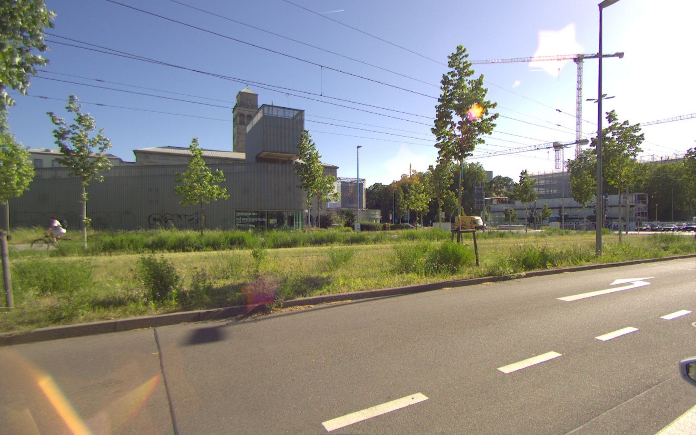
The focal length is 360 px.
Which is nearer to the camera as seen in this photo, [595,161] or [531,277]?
[531,277]

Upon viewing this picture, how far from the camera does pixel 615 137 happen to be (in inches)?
630

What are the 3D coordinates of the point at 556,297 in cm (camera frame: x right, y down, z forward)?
(380, 137, 657)

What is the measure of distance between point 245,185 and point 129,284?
31.2m

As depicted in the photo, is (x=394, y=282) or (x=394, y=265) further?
(x=394, y=265)

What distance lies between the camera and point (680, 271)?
32.4ft

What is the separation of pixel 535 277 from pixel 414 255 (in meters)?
2.90

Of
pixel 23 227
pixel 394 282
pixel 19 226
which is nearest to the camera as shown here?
pixel 394 282

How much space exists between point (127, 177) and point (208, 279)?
31.0 meters

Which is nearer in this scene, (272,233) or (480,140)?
(480,140)

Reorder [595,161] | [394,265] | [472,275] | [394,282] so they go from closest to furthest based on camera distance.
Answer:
[394,282] → [472,275] → [394,265] → [595,161]

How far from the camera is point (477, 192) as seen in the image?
184 feet

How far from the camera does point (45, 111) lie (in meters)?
13.8

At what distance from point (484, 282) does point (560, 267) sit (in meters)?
3.52

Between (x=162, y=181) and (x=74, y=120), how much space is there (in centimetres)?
2054

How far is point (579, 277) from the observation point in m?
8.62

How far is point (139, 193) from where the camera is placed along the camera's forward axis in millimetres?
32707

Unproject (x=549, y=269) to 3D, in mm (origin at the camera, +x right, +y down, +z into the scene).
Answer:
(5330, 1268, 9585)

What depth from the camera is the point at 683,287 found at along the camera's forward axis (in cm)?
758

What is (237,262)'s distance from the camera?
354 inches

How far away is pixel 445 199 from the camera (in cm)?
5771

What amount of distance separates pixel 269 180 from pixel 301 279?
32431mm

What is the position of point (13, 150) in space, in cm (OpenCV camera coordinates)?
(-2259, -451, 2391)
